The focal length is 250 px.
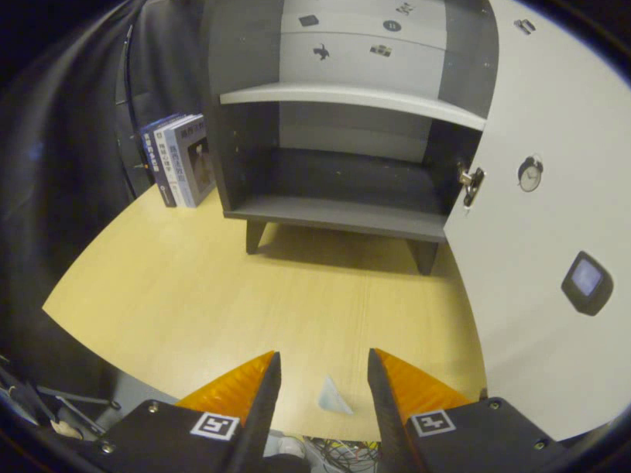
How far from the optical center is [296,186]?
43.8 centimetres

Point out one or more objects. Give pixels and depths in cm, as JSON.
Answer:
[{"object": "pale shelf", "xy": [351, 97], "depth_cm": 24.9}, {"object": "dark grey cabinet", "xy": [335, 216], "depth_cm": 36.8}, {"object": "metal latch", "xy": [469, 182], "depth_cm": 27.6}, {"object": "wooden table", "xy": [197, 295], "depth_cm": 38.9}]

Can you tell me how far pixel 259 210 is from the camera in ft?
1.233

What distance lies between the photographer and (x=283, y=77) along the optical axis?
1.488 ft

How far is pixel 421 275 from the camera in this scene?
0.408 m

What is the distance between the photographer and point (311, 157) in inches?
21.76

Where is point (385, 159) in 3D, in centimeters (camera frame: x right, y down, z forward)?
(16.5, -21.3, 56.5)

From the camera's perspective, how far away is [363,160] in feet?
1.802

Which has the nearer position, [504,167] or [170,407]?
[170,407]

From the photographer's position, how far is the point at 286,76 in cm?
45.2

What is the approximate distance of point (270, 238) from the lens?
1.600 feet

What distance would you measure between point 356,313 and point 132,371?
390 millimetres

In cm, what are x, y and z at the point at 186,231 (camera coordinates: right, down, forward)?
(-29.2, -2.0, 52.2)

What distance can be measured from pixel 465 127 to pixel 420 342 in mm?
383

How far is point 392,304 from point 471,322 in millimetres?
140

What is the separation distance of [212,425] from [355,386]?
0.271 meters

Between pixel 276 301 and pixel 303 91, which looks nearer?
pixel 303 91

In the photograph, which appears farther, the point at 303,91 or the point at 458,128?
the point at 458,128
